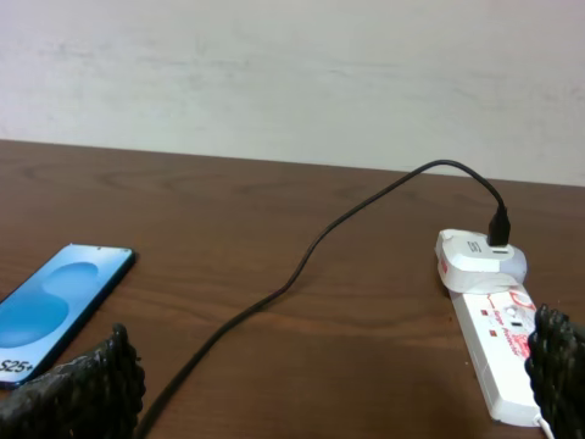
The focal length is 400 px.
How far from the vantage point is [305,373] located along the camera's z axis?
29.3 cm

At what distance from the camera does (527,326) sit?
297mm

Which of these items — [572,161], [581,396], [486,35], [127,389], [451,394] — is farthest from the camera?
[572,161]

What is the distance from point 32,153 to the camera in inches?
25.29

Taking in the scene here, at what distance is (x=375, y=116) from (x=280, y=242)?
10.33 inches

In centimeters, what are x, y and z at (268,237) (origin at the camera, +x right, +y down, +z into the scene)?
(-2.6, 2.0, 45.0)

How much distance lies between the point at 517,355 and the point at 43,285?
1.292 ft

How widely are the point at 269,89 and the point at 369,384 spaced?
0.438m

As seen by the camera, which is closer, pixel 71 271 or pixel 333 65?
pixel 71 271

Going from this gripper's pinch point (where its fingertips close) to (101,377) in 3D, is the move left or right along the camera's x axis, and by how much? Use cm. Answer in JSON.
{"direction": "left", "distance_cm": 4.6}

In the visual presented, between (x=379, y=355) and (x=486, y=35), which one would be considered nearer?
(x=379, y=355)

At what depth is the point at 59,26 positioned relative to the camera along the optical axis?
582 millimetres

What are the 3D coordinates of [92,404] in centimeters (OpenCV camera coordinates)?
(-4.0, 3.7, 8.2)

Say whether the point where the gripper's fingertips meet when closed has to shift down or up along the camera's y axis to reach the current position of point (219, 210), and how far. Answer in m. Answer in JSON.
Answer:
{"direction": "up", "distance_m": 0.046}

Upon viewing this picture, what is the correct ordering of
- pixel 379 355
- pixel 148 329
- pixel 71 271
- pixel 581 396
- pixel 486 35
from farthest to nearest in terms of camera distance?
pixel 486 35, pixel 71 271, pixel 148 329, pixel 379 355, pixel 581 396

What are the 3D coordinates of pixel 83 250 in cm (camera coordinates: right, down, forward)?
(-20.6, 3.1, 40.7)

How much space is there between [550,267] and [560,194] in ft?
0.698

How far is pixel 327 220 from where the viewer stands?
0.484 m

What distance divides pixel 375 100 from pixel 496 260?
1.072ft

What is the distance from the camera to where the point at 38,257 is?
411 millimetres

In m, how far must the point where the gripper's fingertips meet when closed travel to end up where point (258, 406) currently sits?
0.201

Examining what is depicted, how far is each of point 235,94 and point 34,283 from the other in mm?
360

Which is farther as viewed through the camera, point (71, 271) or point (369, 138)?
point (369, 138)

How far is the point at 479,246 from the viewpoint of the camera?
33.2 centimetres

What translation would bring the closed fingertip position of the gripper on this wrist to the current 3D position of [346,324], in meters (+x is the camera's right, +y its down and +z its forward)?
(0.039, 0.055, 0.241)

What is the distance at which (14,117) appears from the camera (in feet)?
2.182

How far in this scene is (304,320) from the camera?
0.340m
